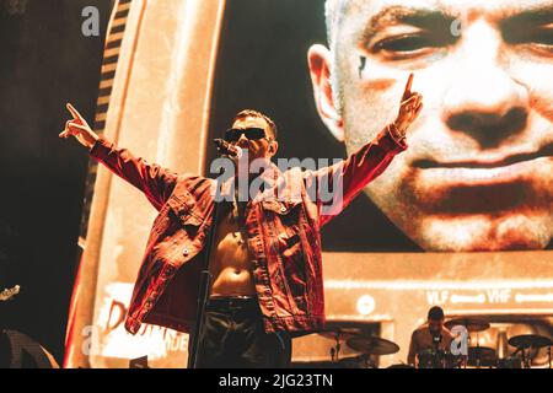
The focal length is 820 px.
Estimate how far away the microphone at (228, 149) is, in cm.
298.4
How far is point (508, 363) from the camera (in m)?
4.809
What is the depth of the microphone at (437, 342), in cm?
489.8
